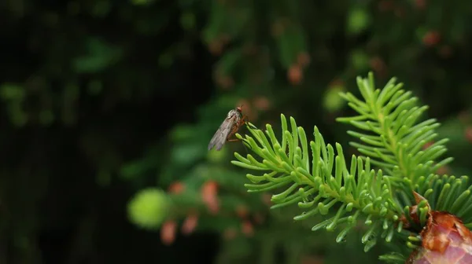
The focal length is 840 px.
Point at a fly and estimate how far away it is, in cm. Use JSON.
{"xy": [228, 128], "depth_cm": 15.7}
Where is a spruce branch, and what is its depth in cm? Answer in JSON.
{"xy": [321, 181], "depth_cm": 13.7}
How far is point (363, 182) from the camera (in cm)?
13.9
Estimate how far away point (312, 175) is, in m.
0.138
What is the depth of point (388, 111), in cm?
15.9
